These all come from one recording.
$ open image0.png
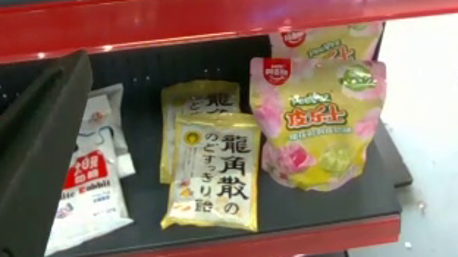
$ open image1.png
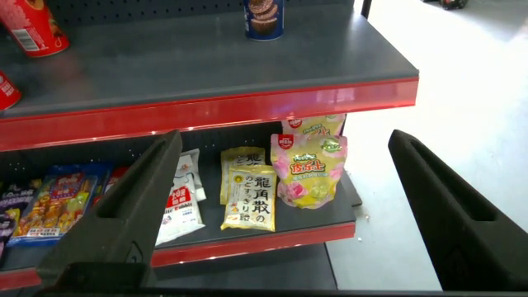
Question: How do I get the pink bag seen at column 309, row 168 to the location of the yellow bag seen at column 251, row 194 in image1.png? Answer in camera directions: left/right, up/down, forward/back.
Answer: 14.0 centimetres to the left; 7.2 centimetres down; 7.7 centimetres forward.

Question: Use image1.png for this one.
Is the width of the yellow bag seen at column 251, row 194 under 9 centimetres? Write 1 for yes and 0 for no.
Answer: 0

